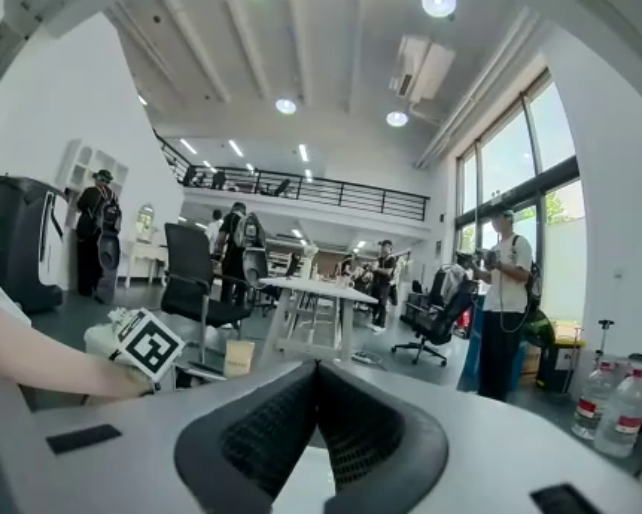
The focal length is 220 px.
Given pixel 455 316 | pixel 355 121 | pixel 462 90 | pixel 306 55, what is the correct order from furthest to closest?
pixel 355 121, pixel 306 55, pixel 462 90, pixel 455 316

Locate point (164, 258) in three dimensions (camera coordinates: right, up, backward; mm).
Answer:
(-3087, -37, -3942)

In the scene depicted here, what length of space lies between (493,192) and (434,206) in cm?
184.2

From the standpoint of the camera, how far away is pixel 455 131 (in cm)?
401.6

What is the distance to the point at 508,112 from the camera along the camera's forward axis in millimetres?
2761

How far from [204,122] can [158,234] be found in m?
4.272

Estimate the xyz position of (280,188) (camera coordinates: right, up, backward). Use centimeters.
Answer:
(-118.1, 200.8, -638.4)

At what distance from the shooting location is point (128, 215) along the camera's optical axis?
289.2 centimetres

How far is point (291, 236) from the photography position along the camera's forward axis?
24.056ft

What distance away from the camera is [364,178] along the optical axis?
5665 mm

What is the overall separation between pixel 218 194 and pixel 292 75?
12.394 feet

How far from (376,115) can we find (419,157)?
1.652 m

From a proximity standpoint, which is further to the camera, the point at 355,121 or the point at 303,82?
the point at 355,121

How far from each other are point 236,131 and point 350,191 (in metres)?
3.788

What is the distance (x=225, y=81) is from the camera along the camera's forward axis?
510.3 cm

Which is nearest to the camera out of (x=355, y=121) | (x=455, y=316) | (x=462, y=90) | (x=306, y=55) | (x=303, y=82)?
(x=455, y=316)

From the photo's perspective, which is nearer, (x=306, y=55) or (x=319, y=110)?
(x=306, y=55)

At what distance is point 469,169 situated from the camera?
160.01 inches

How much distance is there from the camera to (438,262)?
14.883 ft

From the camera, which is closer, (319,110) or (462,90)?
(462,90)

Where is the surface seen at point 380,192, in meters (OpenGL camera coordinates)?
(1.550, 1.668, -5.629)

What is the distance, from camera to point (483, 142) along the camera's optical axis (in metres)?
3.543

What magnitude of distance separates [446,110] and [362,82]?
2070mm
